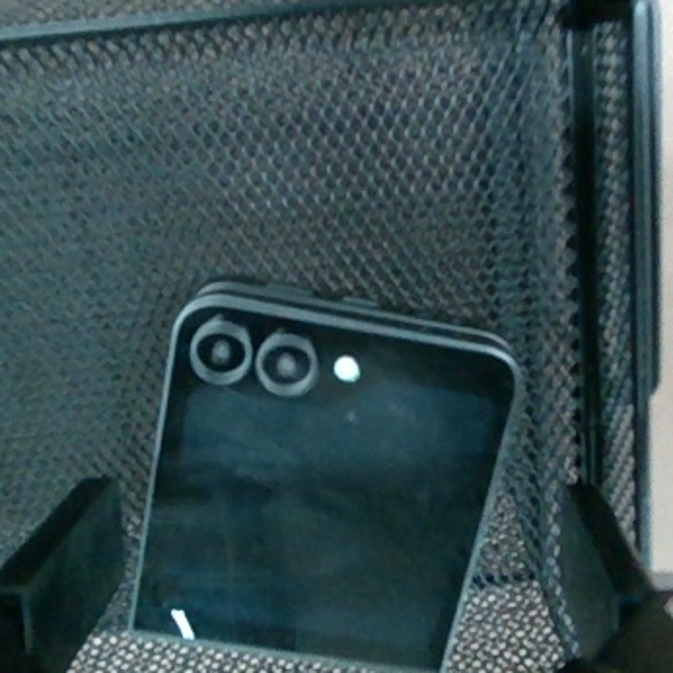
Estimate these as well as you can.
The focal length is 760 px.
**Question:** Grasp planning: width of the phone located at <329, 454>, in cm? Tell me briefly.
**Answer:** In reality, the phone located at <329, 454> is 7.2 cm wide.

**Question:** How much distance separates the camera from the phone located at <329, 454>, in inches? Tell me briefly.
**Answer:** The phone located at <329, 454> has a depth from the camera of 6.2 in.

